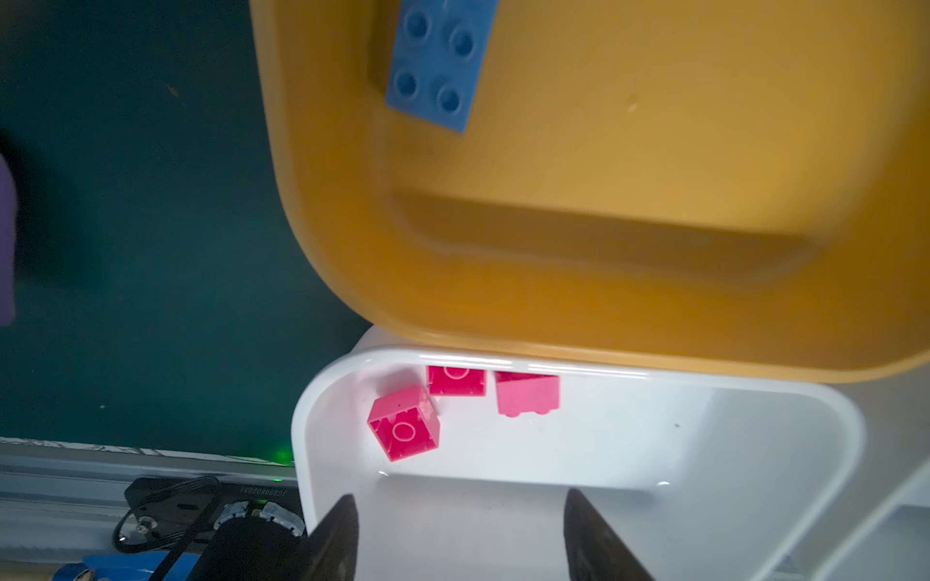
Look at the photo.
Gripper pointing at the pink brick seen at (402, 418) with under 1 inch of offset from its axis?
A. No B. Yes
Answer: A
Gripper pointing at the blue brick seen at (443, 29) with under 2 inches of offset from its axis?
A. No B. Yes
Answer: A
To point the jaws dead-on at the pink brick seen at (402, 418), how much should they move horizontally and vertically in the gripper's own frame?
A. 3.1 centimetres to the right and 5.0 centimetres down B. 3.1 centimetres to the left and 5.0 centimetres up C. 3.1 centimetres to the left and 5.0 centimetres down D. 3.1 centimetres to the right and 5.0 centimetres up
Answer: C
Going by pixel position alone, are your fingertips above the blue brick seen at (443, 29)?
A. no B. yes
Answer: A
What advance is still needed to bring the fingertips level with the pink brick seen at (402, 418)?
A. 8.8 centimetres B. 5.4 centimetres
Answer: A
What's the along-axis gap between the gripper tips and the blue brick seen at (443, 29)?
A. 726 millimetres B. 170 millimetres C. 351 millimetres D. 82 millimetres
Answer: D
